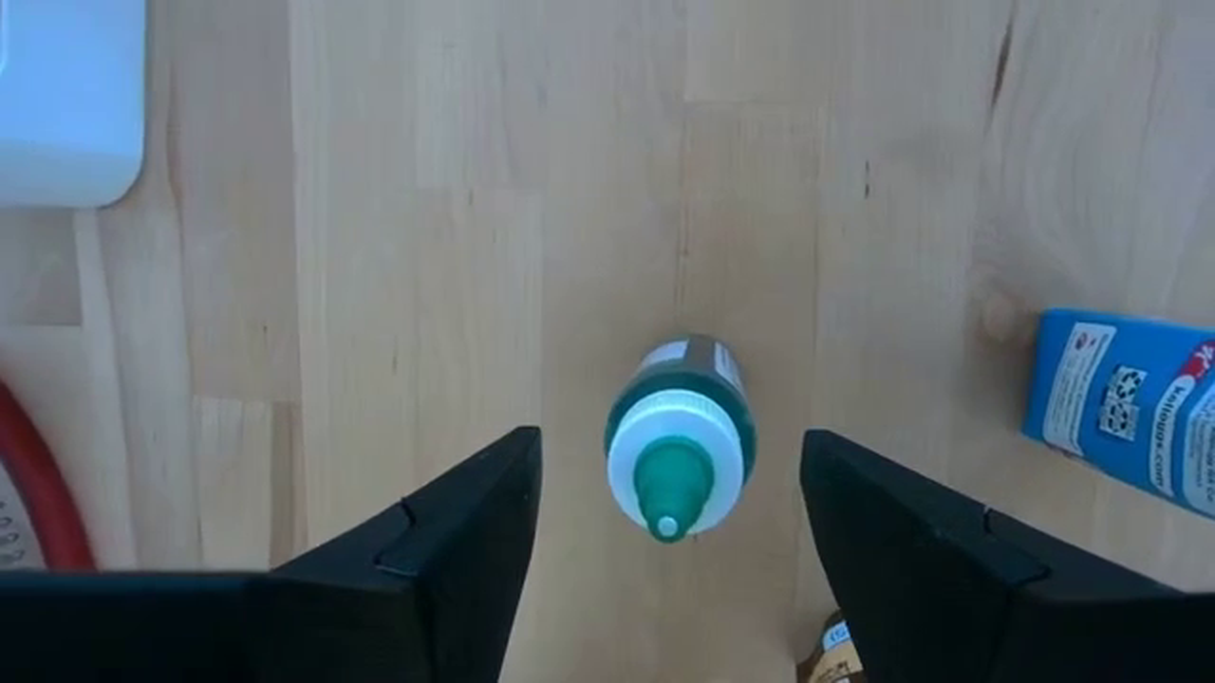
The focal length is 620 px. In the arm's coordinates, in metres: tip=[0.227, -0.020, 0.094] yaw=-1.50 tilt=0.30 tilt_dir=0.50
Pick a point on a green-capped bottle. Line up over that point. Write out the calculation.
Green-capped bottle: at (676, 456)
Where the gripper would land: (670, 450)
Gap right in the image ≈ 0.001 m
Gap up in the image ≈ -0.001 m
Image right, in the arm's axes = (cos(yaw), sin(yaw)) = (cos(-1.50), sin(-1.50)) = (0.071, -0.997)
Image up, in the arm's axes = (-sin(yaw), cos(yaw)) = (0.997, 0.071)
Move = gap right × image right + gap up × image up = 0.001 × (0.071, -0.997) + (-0.001) × (0.997, 0.071) = (-0.001, -0.001) m
New position = tip + move = (0.227, -0.020) + (-0.001, -0.001) = (0.226, -0.021) m
Length of the move = √((-0.001)² + (-0.001)²) = 0.001 m
Lined up to begin with (within 0.02 m)? 0.001 < 0.02, so yes
